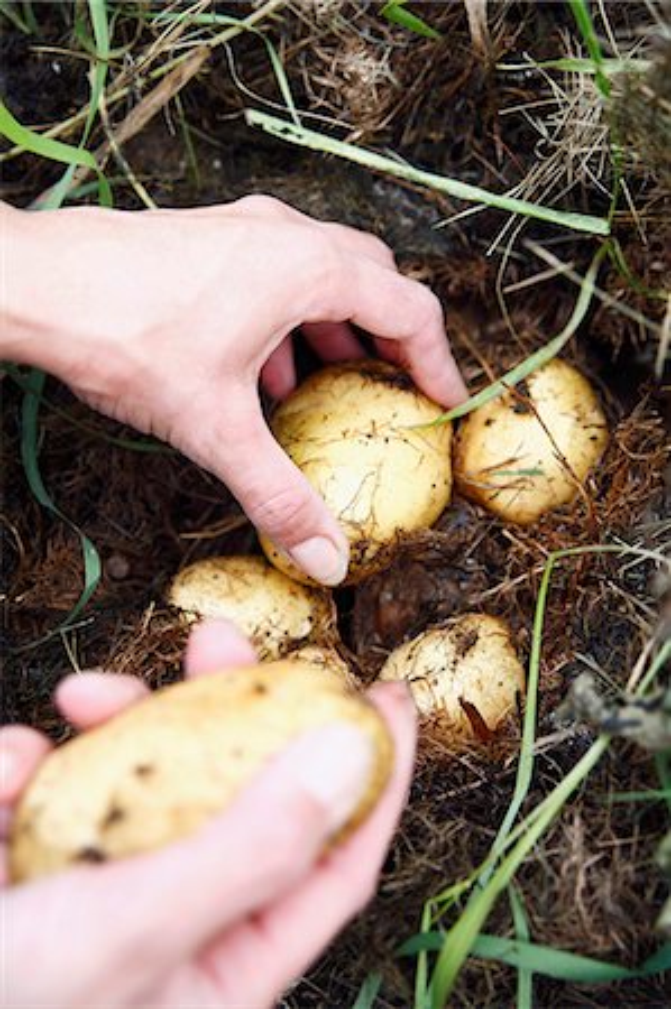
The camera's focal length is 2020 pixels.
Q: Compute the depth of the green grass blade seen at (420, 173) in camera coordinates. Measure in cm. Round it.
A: It's roughly 71 cm from the lens.
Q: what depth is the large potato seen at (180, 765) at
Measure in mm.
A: Somewhere near 513 mm.
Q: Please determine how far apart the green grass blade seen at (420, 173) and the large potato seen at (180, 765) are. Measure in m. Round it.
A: Around 0.27 m, point to point.
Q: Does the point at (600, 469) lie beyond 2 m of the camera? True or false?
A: False
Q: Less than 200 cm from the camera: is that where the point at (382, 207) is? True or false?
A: True
